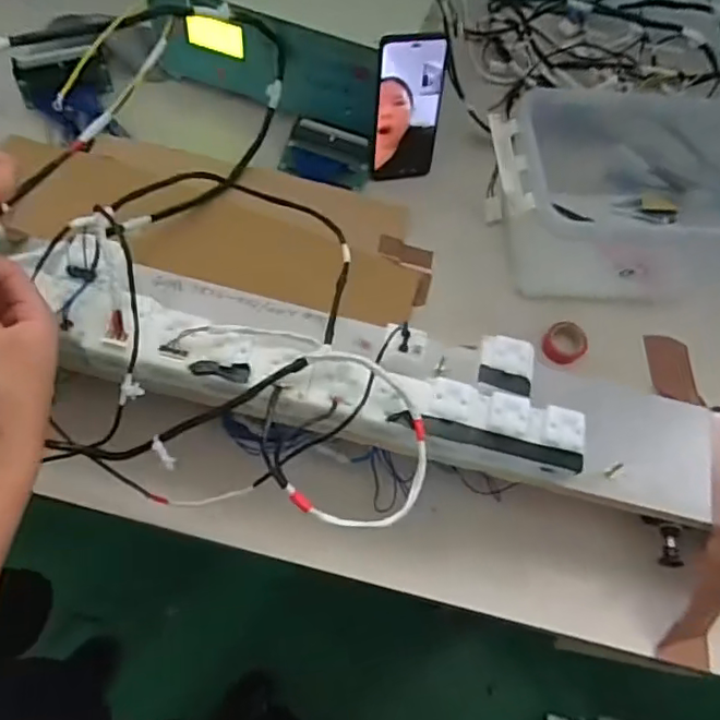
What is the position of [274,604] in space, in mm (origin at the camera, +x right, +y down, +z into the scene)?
(-191, 545, 1395)

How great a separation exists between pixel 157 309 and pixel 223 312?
6.7 centimetres

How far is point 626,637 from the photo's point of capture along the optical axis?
55.7 centimetres

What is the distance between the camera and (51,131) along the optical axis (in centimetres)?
74.2

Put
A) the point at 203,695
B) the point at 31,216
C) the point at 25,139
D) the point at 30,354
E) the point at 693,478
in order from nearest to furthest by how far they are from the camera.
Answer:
1. the point at 30,354
2. the point at 693,478
3. the point at 31,216
4. the point at 25,139
5. the point at 203,695

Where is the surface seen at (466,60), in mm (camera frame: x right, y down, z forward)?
(139, -392, 819)

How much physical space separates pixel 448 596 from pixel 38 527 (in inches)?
42.50

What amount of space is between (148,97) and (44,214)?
25.3 cm

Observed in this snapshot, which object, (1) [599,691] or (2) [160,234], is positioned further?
(1) [599,691]

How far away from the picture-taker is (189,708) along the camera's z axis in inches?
51.78

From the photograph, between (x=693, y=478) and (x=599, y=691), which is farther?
(x=599, y=691)

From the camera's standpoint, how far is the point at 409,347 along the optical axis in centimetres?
52.6

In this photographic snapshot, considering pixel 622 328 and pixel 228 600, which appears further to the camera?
pixel 228 600

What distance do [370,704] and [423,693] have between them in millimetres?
118

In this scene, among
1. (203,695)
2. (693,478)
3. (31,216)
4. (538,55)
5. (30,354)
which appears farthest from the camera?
(203,695)

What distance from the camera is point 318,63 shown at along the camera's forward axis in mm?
736

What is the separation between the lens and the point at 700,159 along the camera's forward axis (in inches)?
31.68

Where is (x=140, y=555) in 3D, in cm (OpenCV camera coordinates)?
(-48.7, 43.4, 138.8)

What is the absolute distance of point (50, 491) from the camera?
1.746ft

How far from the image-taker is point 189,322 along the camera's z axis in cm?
51.3

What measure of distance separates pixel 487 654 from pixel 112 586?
0.852 meters

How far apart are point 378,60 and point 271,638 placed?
1.186 metres

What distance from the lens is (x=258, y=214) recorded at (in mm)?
742
